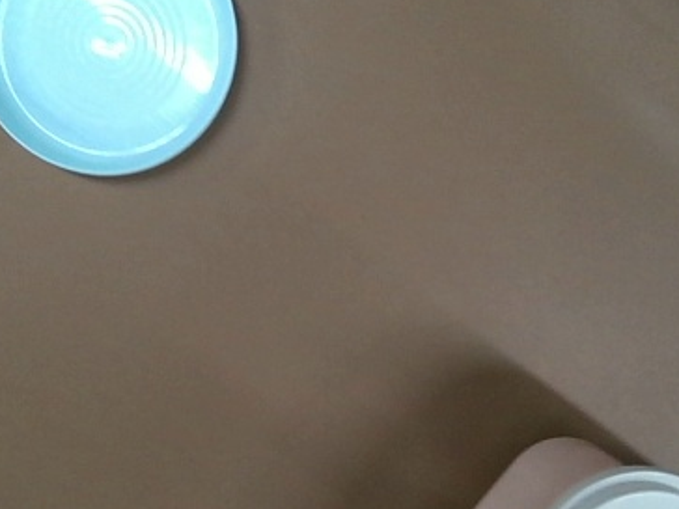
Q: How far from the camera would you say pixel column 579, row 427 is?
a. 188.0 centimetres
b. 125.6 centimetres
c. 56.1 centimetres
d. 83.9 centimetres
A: c
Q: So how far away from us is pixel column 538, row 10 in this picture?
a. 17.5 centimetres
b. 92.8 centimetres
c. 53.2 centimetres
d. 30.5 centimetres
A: c
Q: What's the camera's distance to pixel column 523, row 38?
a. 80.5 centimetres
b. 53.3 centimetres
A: b
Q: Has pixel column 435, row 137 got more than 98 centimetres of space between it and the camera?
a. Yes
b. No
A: b
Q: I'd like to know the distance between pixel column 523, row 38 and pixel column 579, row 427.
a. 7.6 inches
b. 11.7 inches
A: b
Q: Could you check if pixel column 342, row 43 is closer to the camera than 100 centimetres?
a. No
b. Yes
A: b
